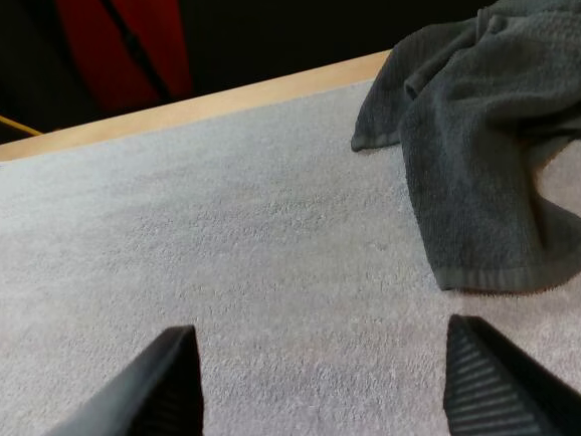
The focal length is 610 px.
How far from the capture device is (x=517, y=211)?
0.39 meters

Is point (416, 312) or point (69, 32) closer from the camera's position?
point (416, 312)

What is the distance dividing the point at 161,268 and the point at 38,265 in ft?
0.53

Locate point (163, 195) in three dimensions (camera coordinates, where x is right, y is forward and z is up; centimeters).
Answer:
(-12.7, 61.5, 2.3)

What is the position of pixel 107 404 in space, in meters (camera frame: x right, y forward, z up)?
(-0.026, 0.087, -0.027)

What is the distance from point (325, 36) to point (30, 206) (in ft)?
2.00

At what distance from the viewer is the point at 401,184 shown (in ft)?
1.59

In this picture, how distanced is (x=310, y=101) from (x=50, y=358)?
335 millimetres

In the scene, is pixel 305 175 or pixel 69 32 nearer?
pixel 305 175

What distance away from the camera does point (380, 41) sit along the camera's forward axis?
41.44 inches

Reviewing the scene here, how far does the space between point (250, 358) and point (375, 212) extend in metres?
0.15

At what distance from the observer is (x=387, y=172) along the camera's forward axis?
0.50 m

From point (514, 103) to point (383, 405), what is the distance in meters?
0.23

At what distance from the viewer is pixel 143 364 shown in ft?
0.33

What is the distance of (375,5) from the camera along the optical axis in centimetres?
101.4

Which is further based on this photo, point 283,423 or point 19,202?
point 19,202

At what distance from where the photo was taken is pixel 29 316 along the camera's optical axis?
553 millimetres

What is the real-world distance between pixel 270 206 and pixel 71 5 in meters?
0.88

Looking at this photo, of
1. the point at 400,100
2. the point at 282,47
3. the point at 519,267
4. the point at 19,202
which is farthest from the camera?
the point at 282,47

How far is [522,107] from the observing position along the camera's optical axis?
0.43m

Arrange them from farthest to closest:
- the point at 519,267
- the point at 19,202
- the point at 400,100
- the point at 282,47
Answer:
the point at 282,47, the point at 19,202, the point at 400,100, the point at 519,267

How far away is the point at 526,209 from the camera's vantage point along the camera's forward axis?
15.16 inches

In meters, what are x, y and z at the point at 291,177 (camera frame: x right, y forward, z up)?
(0.000, 0.556, 0.037)
